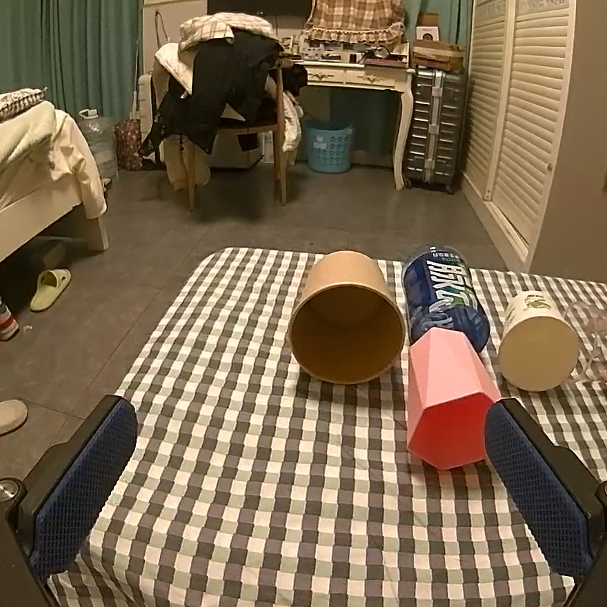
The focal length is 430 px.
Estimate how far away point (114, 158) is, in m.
2.481
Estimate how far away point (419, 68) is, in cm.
210.0
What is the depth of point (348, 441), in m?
0.279
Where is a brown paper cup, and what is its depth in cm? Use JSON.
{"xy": [347, 318], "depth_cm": 37.5}
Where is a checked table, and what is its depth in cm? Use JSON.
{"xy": [296, 505], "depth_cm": 23.1}
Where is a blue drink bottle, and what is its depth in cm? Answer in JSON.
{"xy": [442, 294], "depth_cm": 33.1}
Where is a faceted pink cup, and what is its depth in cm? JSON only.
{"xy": [448, 400], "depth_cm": 23.6}
